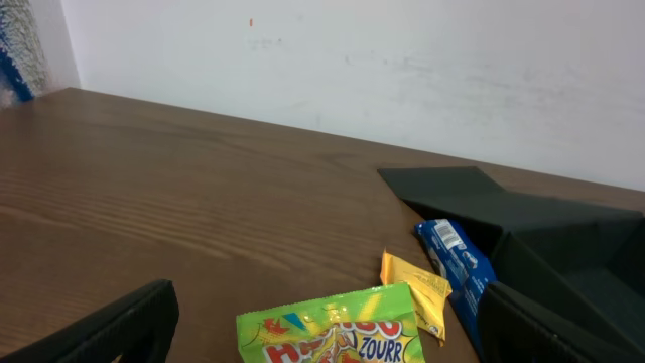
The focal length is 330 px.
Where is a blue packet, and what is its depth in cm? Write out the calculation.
Location: (462, 265)
Edges: (453, 288), (491, 268)
Apparent size = √((491 − 453)² + (288 − 268)²) = 43 px
Real size ≈ 4.0 cm
Distance from the camera = focal length × real size ÷ apparent size = 330 × 4.0 ÷ 43 = 30.7 cm
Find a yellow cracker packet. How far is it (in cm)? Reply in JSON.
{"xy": [430, 290], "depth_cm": 28.2}
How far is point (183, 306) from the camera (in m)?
0.270
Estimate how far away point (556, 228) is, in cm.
31.2
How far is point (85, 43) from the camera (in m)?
0.609
